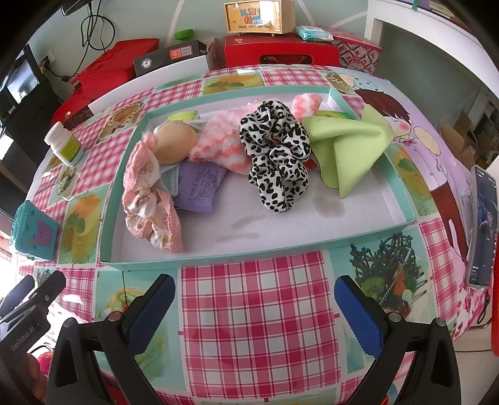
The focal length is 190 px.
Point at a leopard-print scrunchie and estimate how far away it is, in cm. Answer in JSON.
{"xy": [278, 159], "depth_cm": 15.1}
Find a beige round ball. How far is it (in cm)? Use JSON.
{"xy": [174, 141], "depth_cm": 16.3}
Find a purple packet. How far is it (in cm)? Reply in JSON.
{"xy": [200, 186], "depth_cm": 17.6}
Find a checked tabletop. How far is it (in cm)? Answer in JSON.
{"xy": [258, 311], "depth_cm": 13.8}
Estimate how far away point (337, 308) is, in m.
0.132
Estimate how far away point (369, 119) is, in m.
0.159
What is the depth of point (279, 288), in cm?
14.4
